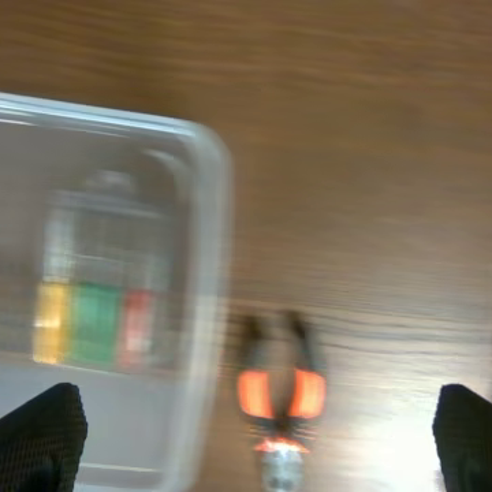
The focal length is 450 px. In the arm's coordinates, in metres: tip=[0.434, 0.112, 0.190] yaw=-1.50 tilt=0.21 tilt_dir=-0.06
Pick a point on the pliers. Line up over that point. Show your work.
Pliers: pixel (280, 425)
Going straight down, the gripper lands at: (250, 232)
Offset right in the picture: about 0.021 m
Offset up in the picture: about -0.142 m
Picture right, in the arm's axes = (cos(yaw), sin(yaw)) = (cos(-1.50), sin(-1.50)) = (0.071, -0.997)
Picture up, in the arm's axes = (-sin(yaw), cos(yaw)) = (0.997, 0.071)
Move = offset right * picture right + offset up * picture up = 0.021 * (0.071, -0.997) + (-0.142) * (0.997, 0.071) = (-0.140, -0.031) m
New position = tip + move = (0.434, 0.112) + (-0.140, -0.031) = (0.294, 0.081) m
Distance to move = sqrt((-0.140)^2 + (-0.031)^2) = 0.143 m
Lined up before the move (within 0.02 m)? 0.143 >= 0.02, so no
